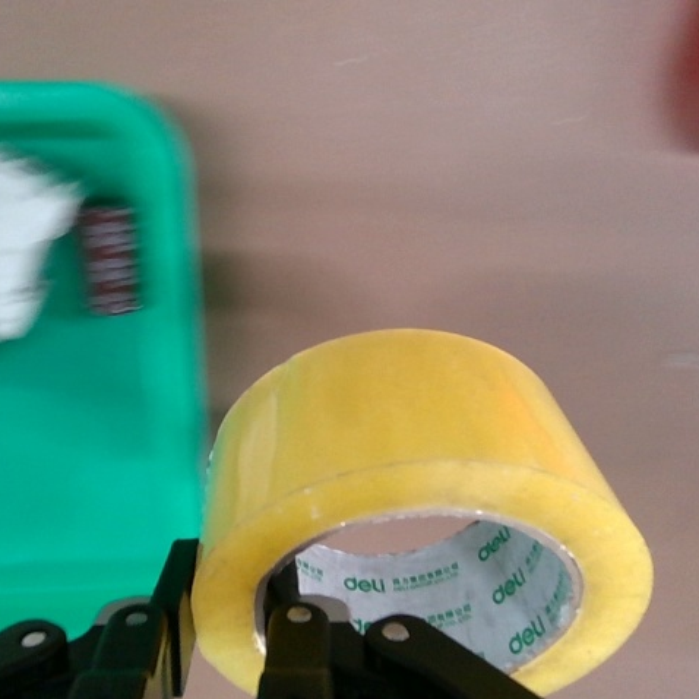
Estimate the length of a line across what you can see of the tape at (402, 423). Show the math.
Physical size ~ 9.2 cm
Opposite edges: (206, 509), (624, 513)
Apparent size = sqrt((624 - 206)**2 + (513 - 509)**2) = 418 px
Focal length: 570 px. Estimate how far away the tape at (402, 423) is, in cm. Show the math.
Depth = focal length * physical size / apparent size = 570 * 9.2 / 418 = 12.5 cm
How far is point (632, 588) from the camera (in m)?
0.129
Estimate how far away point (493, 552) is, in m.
0.176
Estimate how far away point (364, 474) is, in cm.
11.2
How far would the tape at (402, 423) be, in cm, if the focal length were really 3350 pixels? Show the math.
Depth = focal length * physical size / apparent size = 3350 * 9.2 / 418 = 73.7 cm
